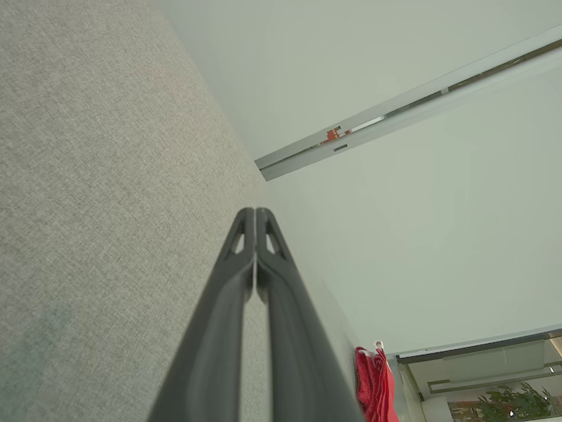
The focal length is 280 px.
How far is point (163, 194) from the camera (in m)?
0.230
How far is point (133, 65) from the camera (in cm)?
25.8
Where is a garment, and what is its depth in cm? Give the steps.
Location: (374, 381)
Edges: (357, 384), (394, 380)
Apparent span = sqrt((394 - 357)^2 + (384 - 380)^2) = 37 px
Actual span: about 6.3 cm
Depth = focal length * actual span / apparent span = 280 * 6.3 / 37 = 47.7 cm
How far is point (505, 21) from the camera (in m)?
0.533
